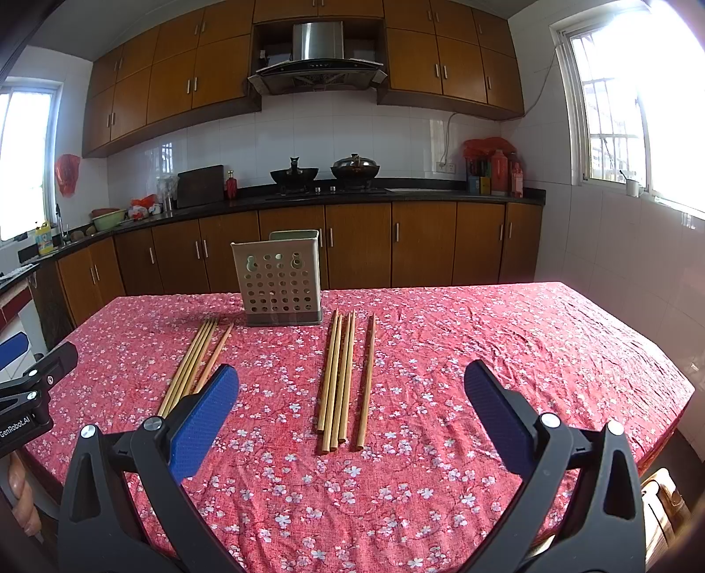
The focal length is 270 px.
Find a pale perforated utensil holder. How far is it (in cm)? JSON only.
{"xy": [280, 278], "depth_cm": 41.0}
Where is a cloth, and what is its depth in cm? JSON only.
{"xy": [529, 353], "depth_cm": 33.5}
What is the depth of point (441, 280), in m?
1.720
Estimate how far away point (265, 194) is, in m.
1.926
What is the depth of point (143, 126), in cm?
127.5
